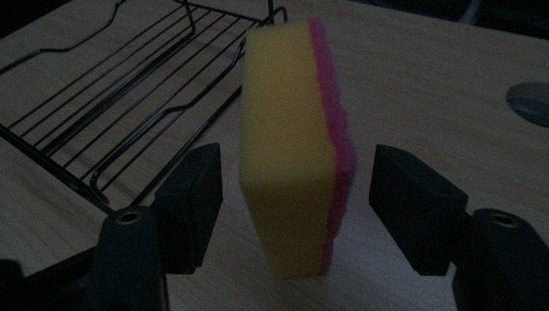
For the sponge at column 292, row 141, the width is 2.9cm.
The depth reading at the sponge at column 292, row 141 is 7.3cm.
